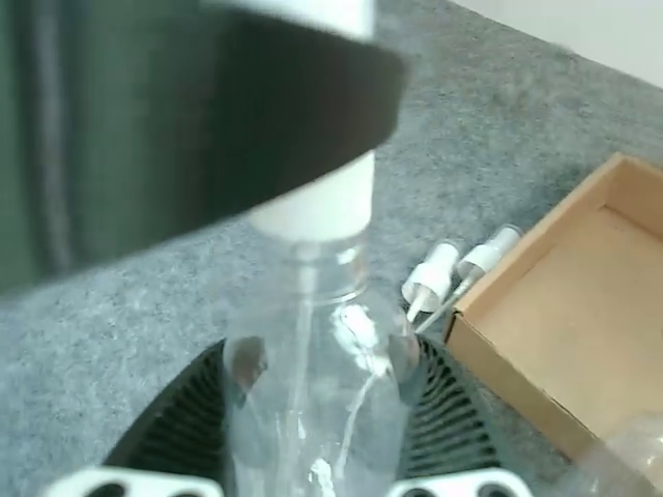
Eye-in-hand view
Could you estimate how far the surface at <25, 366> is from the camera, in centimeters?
Roughly 25.5 centimetres.
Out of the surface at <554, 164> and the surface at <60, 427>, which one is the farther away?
The surface at <554, 164>.
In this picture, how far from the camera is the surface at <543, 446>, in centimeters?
Roughly 22.1 centimetres.
